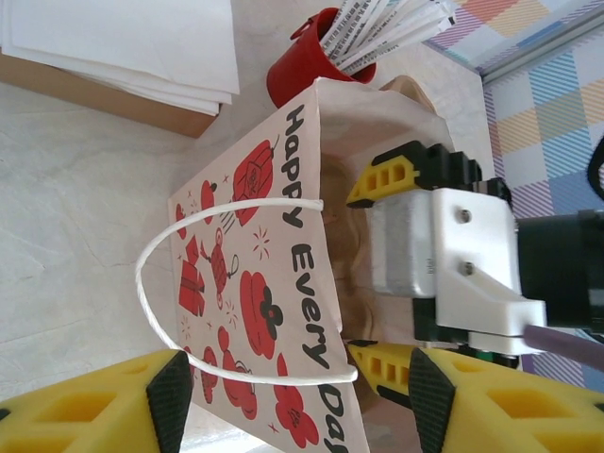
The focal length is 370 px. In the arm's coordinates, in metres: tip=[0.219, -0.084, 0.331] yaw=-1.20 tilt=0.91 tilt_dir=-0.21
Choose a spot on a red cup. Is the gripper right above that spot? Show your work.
Red cup: at (305, 63)
Where the gripper would land: (103, 339)
Offset right in the picture ≈ 0.167 m
Offset up in the picture ≈ 0.314 m
Picture right, in the arm's axes = (cos(yaw), sin(yaw)) = (cos(-1.20), sin(-1.20)) = (0.362, -0.932)
Picture up, in the arm's axes = (-sin(yaw), cos(yaw)) = (0.932, 0.362)
Move = offset right · picture right + offset up · picture up = 0.167 · (0.362, -0.932) + 0.314 · (0.932, 0.362) = (0.353, -0.042) m
Goal = tip + move = (0.219, -0.084) + (0.353, -0.042) = (0.572, -0.126) m
Length of the move = √(0.353² + (-0.042)²) = 0.355 m
Lined up (within 0.02 m)? 0.355 ≥ 0.02, so no
